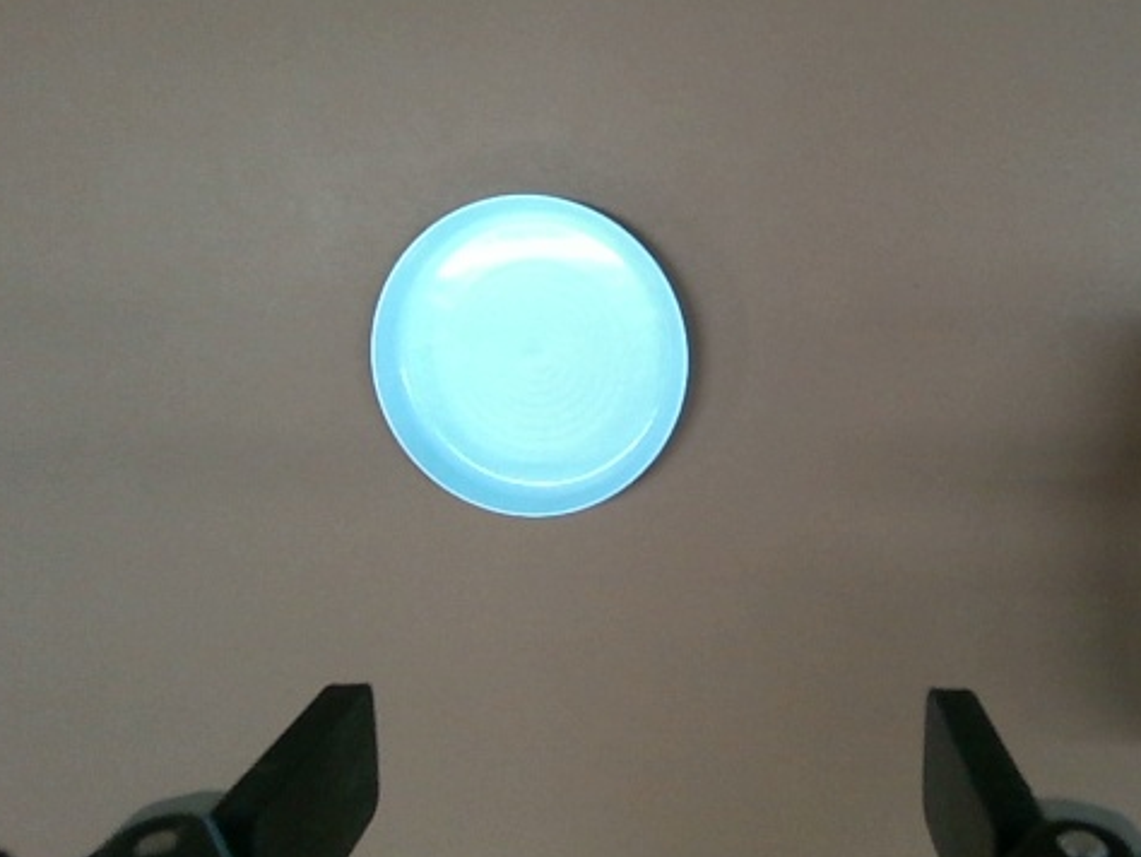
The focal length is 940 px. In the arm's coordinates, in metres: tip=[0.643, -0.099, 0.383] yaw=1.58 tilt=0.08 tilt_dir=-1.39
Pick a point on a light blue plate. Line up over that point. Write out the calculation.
Light blue plate: at (533, 352)
Where the gripper would land: (743, 427)
Error right in the image: about -0.122 m
Error up in the image: about 0.046 m
Image right, in the arm's axes = (cos(yaw), sin(yaw)) = (cos(1.58), sin(1.58)) = (-0.009, 1.000)
Image up, in the arm's axes = (-sin(yaw), cos(yaw)) = (-1.000, -0.009)
Move = error right * image right + error up * image up = -0.122 * (-0.009, 1.000) + 0.046 * (-1.000, -0.009) = (-0.045, -0.122) m
New position = tip + move = (0.643, -0.099) + (-0.045, -0.122) = (0.598, -0.221) m
Distance to move = sqrt((-0.045)^2 + (-0.122)^2) = 0.130 m
Lined up before the move (within 0.02 m)? 0.130 >= 0.02, so no
